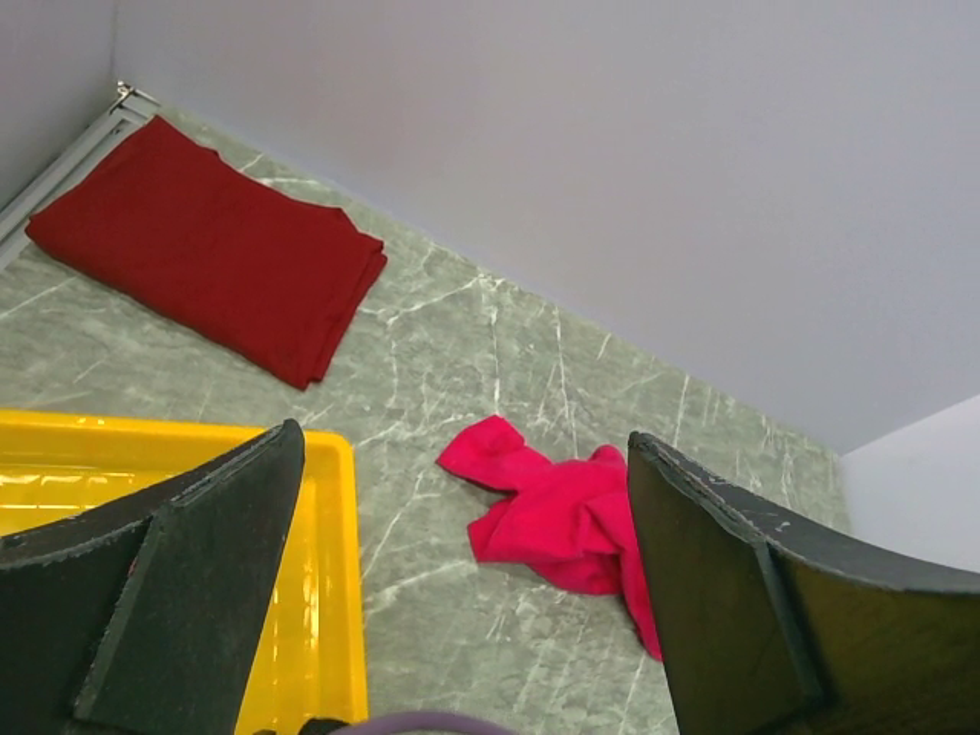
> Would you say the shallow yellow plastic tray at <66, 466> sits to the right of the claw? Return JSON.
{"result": false}
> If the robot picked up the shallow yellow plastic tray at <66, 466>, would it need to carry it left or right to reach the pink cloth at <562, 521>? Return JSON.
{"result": "right"}
